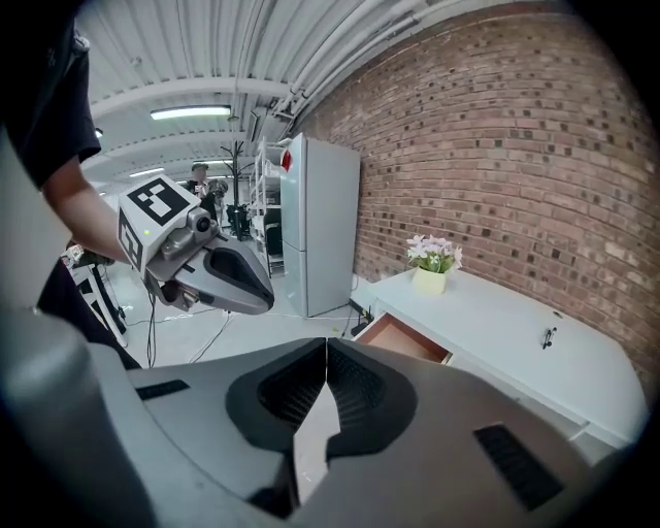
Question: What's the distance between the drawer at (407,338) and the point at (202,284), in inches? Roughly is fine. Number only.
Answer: 28

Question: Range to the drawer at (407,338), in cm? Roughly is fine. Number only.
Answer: 59

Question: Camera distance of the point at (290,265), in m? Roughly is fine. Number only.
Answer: 1.49

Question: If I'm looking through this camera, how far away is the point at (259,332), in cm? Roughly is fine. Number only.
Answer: 125

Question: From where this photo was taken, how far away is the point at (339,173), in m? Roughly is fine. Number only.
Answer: 1.17

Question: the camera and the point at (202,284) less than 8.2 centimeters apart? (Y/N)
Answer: N

